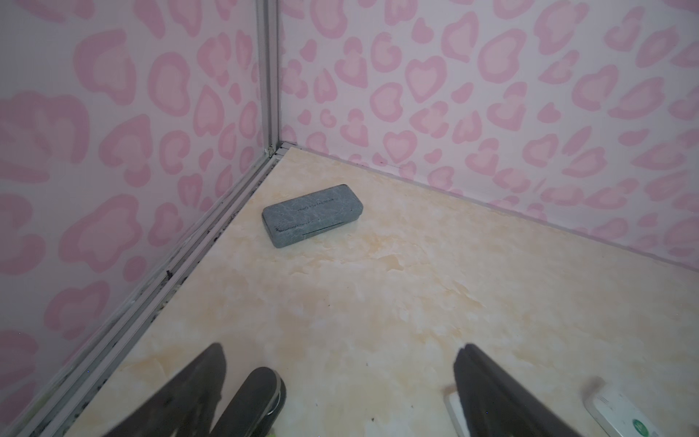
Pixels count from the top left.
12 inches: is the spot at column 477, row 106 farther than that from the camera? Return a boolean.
true
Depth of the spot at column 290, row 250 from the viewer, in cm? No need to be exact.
38 centimeters
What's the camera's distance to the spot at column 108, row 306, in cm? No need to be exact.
31 centimeters
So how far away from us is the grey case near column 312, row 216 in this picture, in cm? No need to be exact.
39 centimeters
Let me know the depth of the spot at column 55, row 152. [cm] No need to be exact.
22 centimeters
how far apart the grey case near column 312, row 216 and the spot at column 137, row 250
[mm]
241 millimeters
